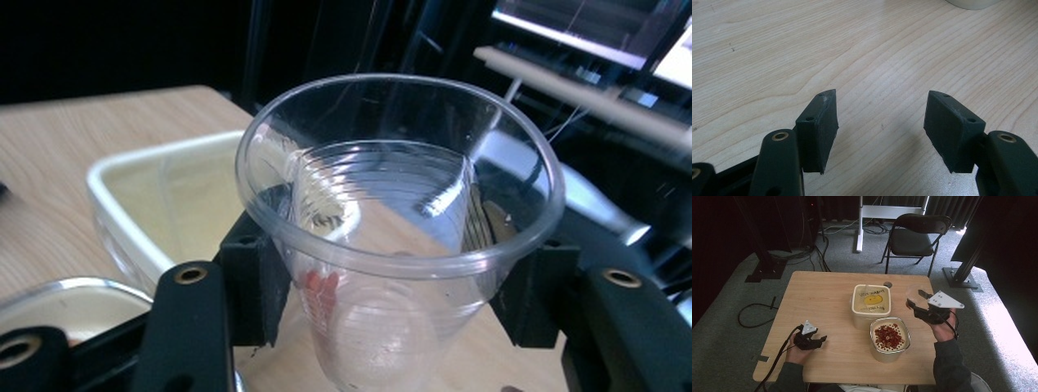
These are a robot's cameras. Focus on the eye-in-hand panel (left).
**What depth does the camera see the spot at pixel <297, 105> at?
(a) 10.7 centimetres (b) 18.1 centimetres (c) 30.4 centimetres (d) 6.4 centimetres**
a

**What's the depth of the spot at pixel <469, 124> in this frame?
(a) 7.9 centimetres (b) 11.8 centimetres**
b

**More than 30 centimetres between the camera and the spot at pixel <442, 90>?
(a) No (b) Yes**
a

